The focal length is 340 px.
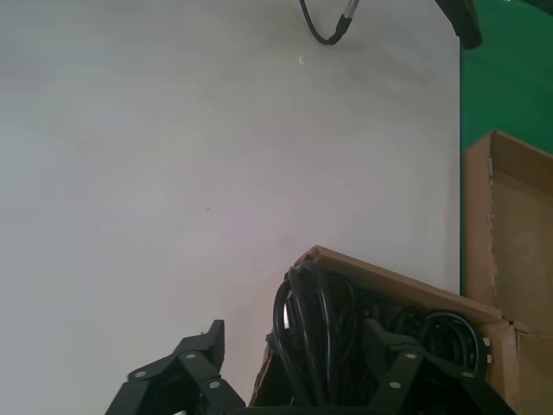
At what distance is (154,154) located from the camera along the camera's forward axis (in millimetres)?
323

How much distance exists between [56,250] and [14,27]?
0.248 meters

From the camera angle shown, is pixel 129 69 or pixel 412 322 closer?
pixel 412 322

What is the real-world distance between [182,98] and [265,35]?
0.535 ft

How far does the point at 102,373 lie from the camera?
0.237m

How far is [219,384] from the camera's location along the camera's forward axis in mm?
100

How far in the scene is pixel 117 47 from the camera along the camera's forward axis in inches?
14.37

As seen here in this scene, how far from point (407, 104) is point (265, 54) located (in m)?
0.205

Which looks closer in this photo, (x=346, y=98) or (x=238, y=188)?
(x=238, y=188)

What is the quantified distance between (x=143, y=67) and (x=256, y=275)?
10.02 inches

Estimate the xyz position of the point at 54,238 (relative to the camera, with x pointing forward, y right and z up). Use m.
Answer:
(0.265, -0.178, -0.023)

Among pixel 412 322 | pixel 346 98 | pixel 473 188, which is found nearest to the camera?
pixel 412 322

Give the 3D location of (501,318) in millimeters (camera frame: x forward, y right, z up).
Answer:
(286, 191, -93)

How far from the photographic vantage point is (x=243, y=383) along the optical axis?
258 millimetres

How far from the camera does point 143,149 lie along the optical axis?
1.054 feet

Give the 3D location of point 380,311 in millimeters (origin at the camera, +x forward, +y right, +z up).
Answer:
(292, 88, -88)

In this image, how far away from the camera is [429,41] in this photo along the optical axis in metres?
0.560

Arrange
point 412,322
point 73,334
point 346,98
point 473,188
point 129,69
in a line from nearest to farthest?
point 73,334 < point 412,322 < point 129,69 < point 473,188 < point 346,98

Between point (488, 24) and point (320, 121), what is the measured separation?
498mm

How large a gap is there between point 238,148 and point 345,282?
0.173 meters

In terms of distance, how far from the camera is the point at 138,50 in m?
0.372

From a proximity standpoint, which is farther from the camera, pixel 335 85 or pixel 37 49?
pixel 335 85

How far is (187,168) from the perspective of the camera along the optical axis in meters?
0.326
